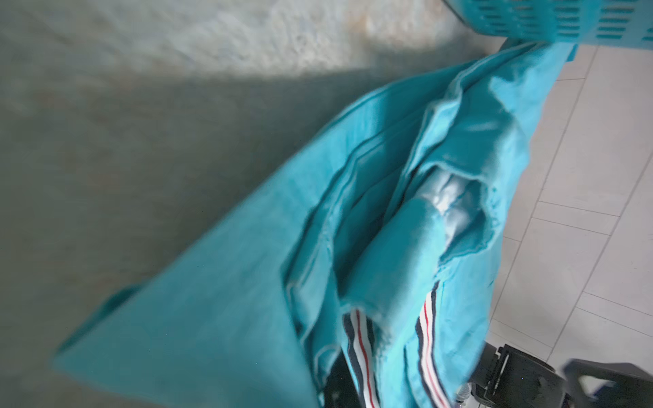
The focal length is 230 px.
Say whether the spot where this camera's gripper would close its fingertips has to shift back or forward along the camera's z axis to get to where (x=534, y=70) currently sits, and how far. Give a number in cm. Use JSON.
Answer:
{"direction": "forward", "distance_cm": 2.7}

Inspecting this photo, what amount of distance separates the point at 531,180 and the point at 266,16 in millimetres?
701

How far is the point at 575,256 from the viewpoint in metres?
0.502

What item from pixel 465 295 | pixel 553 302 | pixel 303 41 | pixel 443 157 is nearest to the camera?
pixel 303 41

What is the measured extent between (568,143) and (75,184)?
2.441 ft

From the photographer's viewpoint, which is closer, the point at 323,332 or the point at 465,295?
the point at 323,332

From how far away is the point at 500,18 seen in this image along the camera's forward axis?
0.372 feet

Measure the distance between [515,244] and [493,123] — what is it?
2.132 ft

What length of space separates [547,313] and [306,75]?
0.774 meters

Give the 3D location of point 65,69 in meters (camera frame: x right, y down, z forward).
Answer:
(-0.046, -0.023, 0.041)

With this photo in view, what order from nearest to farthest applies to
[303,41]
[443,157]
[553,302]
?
[303,41] < [443,157] < [553,302]

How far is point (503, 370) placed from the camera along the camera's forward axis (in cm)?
33.9

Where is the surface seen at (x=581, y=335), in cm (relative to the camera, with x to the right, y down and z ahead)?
(58.2, 26.9, 50.9)

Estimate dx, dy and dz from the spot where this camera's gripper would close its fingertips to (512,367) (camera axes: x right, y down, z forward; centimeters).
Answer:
(28.0, 17.0, 23.9)

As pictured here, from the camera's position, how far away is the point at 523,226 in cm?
55.5

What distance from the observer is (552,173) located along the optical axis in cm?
51.3

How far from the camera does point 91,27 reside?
0.136 feet

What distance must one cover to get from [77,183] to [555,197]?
2.439 ft

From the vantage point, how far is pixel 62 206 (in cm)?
4.5

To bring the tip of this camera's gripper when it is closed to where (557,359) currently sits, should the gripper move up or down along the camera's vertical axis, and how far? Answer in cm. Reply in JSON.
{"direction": "down", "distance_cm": 28.9}

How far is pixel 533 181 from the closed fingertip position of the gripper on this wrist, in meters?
0.673

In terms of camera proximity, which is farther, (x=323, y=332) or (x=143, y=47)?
(x=323, y=332)

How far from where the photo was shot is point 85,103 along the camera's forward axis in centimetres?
4.3

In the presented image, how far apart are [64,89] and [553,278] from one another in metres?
0.781

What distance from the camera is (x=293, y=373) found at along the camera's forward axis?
7.4cm

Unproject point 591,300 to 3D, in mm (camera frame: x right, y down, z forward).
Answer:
(583, 189, 491)

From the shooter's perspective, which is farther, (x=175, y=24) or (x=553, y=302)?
(x=553, y=302)
